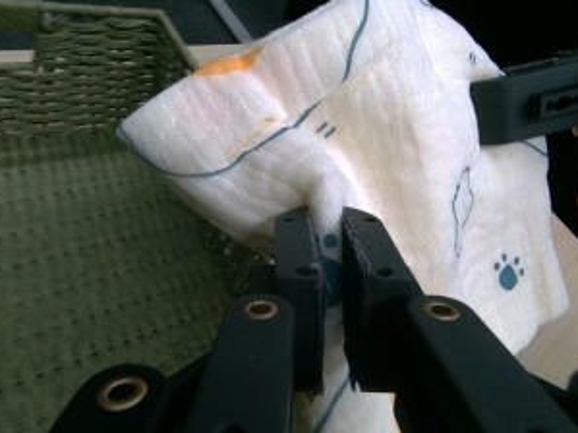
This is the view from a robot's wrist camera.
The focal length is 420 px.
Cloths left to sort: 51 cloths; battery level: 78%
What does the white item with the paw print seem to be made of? Soft cotton-like fabric
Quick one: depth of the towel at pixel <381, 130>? About 11.3 cm
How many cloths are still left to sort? 51 cloths
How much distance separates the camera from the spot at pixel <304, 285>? About 7.6 cm
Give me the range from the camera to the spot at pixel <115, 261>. About 30.1 cm
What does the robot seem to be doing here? Handling a cloth beside a basket
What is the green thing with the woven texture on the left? A woven basket
